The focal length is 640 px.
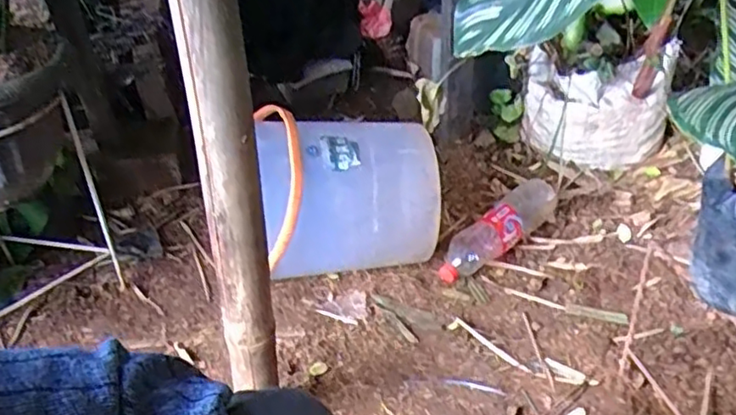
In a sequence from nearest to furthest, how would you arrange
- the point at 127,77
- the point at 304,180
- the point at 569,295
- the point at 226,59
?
the point at 226,59
the point at 304,180
the point at 569,295
the point at 127,77

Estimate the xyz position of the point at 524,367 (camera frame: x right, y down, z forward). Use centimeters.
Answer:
(25.3, 25.8, 104.5)

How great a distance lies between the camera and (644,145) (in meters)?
1.449

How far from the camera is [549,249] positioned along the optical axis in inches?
50.61

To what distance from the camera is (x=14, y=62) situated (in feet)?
2.909

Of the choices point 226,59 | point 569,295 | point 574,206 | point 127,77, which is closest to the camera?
point 226,59

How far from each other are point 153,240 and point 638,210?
1.002m

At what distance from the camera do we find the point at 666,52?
52.30 inches

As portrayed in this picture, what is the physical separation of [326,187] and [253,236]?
1.215 ft

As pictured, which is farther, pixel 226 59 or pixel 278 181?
pixel 278 181

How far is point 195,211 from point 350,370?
578 millimetres

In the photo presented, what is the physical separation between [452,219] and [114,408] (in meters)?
1.100

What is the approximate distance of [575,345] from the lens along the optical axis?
1.076 metres

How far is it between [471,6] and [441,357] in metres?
0.614

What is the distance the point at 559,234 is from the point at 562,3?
2.641 feet

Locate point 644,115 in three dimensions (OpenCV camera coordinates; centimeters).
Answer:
(59.6, -19.8, 140.4)

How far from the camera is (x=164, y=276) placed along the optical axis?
1.259 meters

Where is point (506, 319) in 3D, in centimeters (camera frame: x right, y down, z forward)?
(24.3, 19.7, 113.5)

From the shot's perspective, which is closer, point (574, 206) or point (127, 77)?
point (574, 206)

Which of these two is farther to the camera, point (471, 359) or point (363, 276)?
point (363, 276)

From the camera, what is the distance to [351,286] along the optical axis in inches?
48.09

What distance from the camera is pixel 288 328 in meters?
1.131

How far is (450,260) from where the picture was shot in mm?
1213
